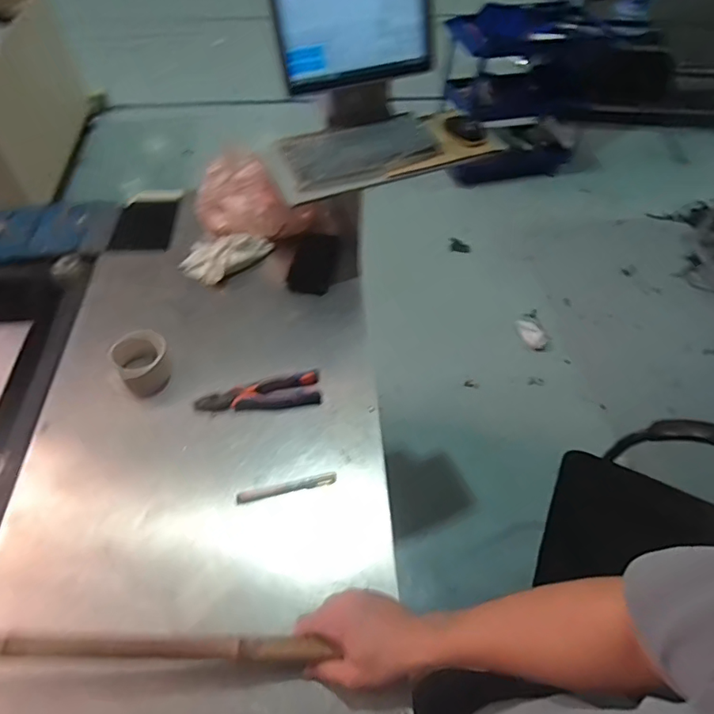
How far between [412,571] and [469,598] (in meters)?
0.211

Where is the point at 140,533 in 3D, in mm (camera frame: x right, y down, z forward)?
(-280, 229, 664)

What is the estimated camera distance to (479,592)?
124.2 cm

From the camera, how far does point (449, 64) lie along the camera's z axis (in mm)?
2152

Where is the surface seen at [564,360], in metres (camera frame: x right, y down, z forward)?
(0.773, 0.013, 1.907)

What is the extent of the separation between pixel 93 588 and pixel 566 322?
6.025 ft

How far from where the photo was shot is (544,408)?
1.806 meters

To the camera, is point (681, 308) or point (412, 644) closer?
point (412, 644)

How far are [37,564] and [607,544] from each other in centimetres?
95.8

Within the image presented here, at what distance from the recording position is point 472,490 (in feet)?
5.378

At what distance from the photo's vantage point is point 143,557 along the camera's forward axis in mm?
648

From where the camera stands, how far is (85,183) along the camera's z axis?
228.2 cm

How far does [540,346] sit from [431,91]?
49.12 inches

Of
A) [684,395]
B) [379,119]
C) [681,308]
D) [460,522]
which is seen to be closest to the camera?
[379,119]

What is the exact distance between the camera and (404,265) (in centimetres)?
243.2

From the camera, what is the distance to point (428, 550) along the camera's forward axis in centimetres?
145.7

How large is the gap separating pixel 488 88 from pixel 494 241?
632 mm

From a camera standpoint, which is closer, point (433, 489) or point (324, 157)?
point (324, 157)

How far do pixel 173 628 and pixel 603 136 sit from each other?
2622 millimetres

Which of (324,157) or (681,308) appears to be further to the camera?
(681,308)

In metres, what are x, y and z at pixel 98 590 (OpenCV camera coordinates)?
(-0.309, 0.279, 0.613)

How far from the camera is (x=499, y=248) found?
2361mm

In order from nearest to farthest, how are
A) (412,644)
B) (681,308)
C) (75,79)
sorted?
(412,644)
(681,308)
(75,79)
